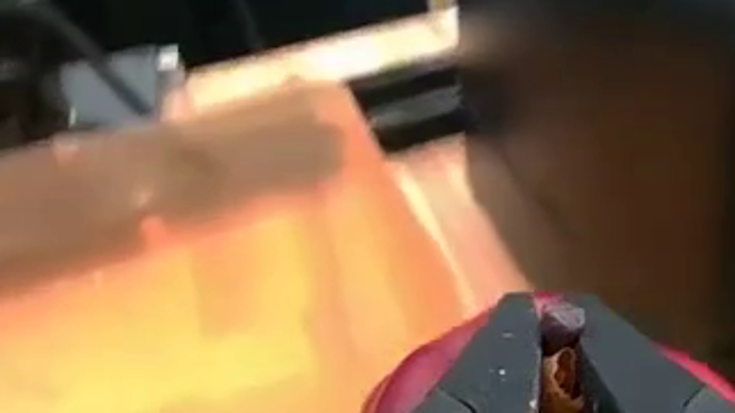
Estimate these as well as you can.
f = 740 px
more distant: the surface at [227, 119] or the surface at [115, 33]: surface at [115, 33]
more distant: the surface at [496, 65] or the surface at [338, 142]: surface at [338, 142]
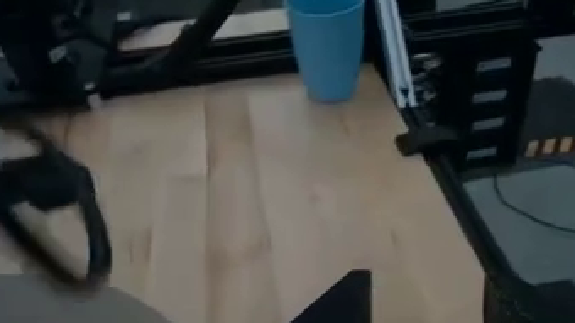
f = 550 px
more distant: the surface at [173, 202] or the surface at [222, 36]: surface at [222, 36]
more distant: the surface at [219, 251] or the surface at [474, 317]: surface at [219, 251]
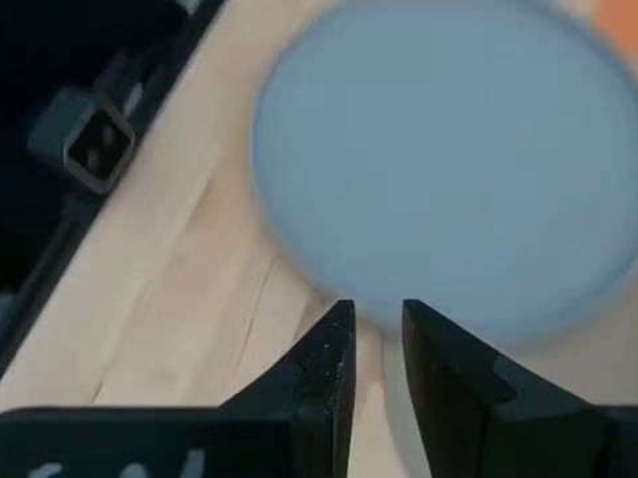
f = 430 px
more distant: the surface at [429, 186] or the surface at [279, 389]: surface at [429, 186]
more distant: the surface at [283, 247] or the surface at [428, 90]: surface at [428, 90]
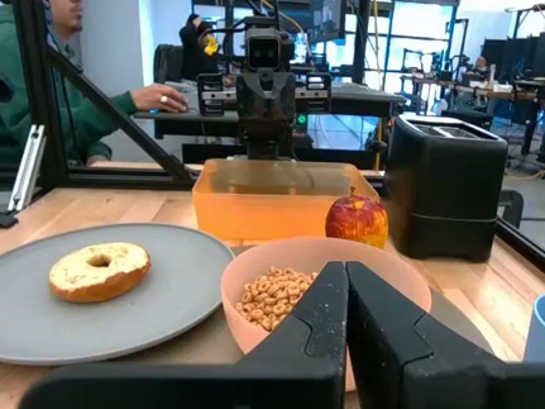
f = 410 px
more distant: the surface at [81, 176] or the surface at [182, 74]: surface at [182, 74]
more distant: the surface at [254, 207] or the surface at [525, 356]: surface at [254, 207]
